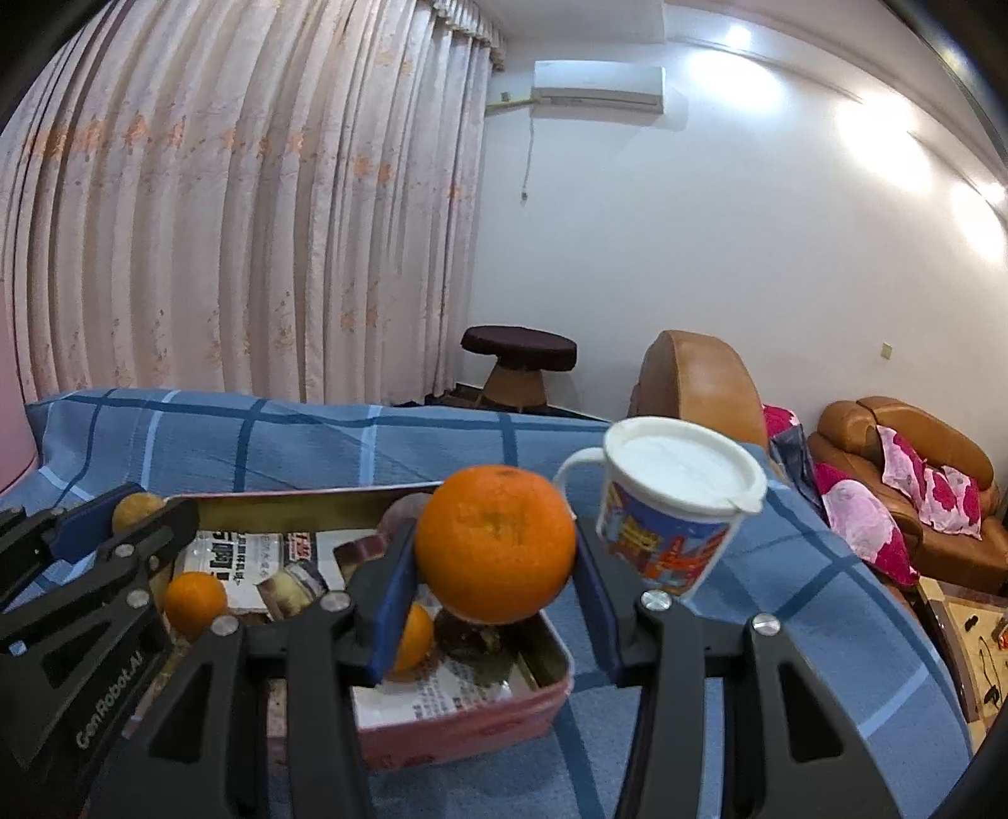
Between the large orange @ (x=495, y=533) and the white mug @ (x=680, y=487), the one that comes first in depth is the large orange.
Measured across, the large orange @ (x=495, y=533) comes to 0.04 m.
The small fruit @ (x=418, y=635) lies at roughly 0.15 m from the camera.
